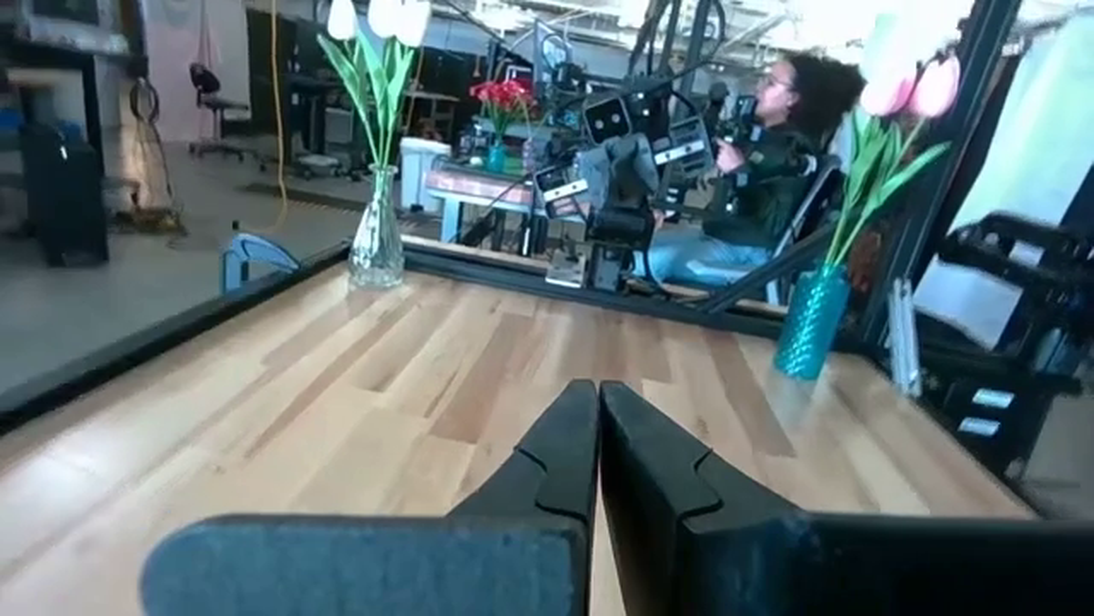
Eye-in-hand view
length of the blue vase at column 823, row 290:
13 cm
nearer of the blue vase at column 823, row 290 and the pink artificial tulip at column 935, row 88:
The pink artificial tulip
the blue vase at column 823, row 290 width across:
5 cm
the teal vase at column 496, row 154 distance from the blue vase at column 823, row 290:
171 cm
